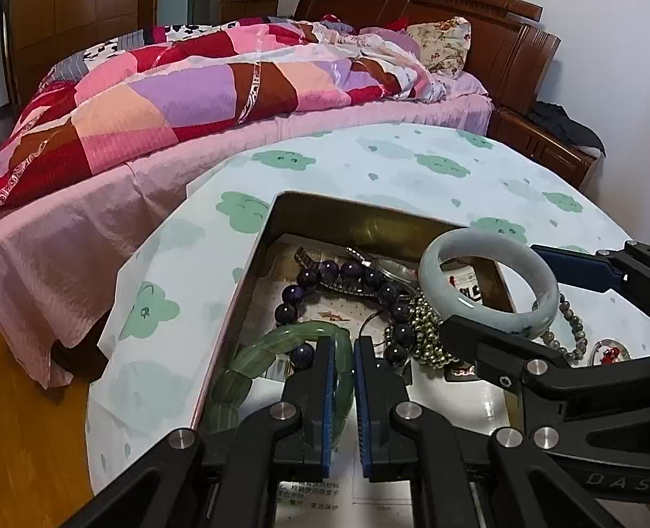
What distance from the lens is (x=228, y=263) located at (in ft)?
0.702

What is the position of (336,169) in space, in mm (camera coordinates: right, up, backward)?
(11, 96, -325)

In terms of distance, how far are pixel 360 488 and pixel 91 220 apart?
0.656 metres

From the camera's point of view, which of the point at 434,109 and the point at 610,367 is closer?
the point at 610,367

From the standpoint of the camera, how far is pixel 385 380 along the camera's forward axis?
3.67 inches

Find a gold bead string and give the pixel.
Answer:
(426, 337)

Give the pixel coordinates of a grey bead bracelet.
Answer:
[572,320]

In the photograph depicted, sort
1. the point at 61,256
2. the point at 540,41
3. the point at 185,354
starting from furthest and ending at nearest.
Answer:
the point at 540,41 → the point at 61,256 → the point at 185,354

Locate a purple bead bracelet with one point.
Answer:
(337,275)

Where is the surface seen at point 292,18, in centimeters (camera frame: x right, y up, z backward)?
(-31.0, 211.9, -225.9)

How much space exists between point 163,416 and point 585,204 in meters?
0.526

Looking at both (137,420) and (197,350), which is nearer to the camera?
(137,420)

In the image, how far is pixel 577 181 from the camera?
1.059 metres

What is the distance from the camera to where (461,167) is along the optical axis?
1.208ft

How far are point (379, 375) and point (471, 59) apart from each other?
177.3 centimetres

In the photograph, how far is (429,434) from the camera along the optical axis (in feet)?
0.220

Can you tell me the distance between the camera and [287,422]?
0.241 ft

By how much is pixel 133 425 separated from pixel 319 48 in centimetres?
123.6

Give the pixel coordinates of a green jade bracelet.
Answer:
[284,347]

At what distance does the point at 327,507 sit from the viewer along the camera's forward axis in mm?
113

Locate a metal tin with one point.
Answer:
(252,268)

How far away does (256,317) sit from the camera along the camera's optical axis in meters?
0.185
